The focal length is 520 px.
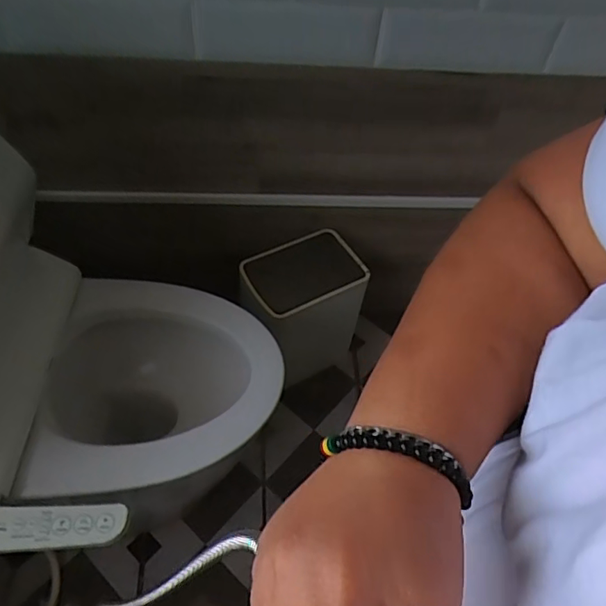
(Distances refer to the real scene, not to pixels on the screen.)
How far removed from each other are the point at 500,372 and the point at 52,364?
724 millimetres

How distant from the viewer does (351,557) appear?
16.8cm

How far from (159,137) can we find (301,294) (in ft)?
1.276

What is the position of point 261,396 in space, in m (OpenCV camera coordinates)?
(-0.064, 0.144, 0.809)

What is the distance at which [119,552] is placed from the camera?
3.281ft

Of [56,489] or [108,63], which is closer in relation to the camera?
[56,489]

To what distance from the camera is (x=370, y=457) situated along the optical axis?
0.211 m

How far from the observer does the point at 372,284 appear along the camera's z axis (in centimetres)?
129.4

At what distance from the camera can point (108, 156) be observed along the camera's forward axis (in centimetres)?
95.5

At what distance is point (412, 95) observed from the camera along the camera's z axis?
0.905 meters

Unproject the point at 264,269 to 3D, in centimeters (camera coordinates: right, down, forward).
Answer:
(-7.7, -6.7, 103.9)

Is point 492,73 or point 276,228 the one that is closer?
point 492,73

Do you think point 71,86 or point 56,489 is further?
point 71,86

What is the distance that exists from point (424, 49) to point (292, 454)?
32.98 inches

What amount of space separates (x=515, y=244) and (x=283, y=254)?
2.748 feet

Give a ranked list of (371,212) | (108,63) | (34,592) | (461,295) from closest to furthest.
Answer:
1. (461,295)
2. (108,63)
3. (34,592)
4. (371,212)

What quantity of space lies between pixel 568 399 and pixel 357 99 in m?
0.771

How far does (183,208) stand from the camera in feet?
3.467

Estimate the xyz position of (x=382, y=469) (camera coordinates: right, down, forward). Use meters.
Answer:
(0.031, 0.064, 0.202)

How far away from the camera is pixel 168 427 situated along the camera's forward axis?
990 mm

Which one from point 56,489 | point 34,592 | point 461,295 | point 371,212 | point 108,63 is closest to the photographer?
point 461,295

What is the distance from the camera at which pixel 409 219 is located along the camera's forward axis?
1152mm

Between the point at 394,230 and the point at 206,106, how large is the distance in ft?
1.631
